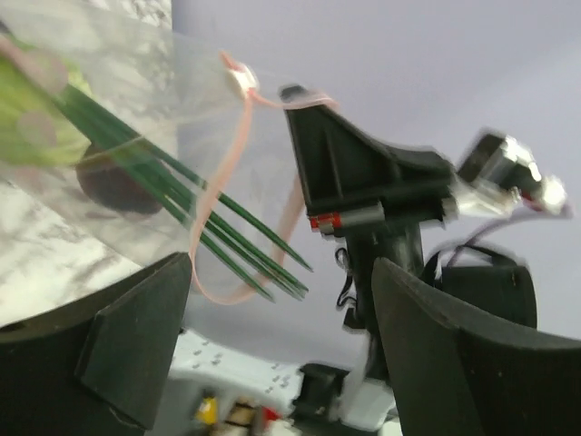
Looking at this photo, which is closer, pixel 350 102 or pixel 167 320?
pixel 167 320

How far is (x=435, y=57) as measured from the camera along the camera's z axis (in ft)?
2.023

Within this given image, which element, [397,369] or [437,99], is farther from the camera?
[437,99]

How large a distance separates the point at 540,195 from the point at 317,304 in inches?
23.29

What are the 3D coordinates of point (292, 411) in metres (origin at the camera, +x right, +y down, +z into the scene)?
(0.000, 0.266, 0.496)

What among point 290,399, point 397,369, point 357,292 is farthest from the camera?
point 290,399

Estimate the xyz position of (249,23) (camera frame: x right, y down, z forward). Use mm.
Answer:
(-85, -387, 685)

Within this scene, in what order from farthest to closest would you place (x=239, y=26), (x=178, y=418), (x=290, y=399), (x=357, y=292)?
(x=178, y=418) > (x=239, y=26) > (x=290, y=399) > (x=357, y=292)

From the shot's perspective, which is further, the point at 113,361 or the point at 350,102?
the point at 350,102

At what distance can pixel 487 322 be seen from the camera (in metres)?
0.082

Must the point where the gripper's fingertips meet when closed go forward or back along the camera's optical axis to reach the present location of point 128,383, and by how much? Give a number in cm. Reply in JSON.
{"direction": "back", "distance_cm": 5.4}

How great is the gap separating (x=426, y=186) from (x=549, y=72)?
525 millimetres

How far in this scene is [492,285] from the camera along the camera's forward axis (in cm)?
24.6

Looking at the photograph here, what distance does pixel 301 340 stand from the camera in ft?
2.678

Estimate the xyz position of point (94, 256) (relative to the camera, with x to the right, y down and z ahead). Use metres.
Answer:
(-0.311, 0.054, 0.553)

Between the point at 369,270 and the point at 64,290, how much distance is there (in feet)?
1.502

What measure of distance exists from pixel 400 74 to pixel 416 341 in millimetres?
641

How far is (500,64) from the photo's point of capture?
1.941 ft

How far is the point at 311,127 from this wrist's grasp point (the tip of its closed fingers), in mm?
119

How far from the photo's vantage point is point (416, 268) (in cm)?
25.7

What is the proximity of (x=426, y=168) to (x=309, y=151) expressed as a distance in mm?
76

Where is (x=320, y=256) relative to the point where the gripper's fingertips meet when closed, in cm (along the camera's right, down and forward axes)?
(6.6, 5.4, 60.8)

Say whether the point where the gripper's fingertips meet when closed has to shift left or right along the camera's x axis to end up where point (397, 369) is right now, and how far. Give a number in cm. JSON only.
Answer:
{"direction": "right", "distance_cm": 3.9}

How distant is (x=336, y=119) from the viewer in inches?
9.07

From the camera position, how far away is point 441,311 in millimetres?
89

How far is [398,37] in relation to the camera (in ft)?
2.048

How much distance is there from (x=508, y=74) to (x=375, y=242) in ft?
1.740
